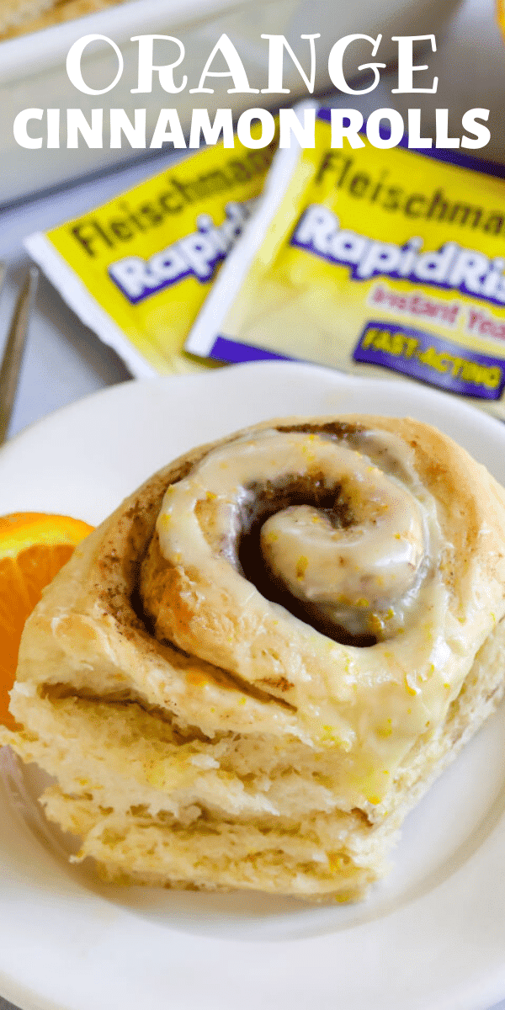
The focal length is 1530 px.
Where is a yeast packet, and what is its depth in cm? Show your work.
Pixel: (155, 252)
Edge pixels: (87, 325), (273, 140)
Apparent size = √((273 − 87)² + (325 − 140)²) = 262 px
True size ≈ 6.8 cm
Depth = focal length × true size ÷ apparent size = 1530 × 6.8 ÷ 262 = 39.7 cm
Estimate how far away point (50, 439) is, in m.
0.320
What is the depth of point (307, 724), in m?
0.251
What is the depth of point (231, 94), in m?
0.429
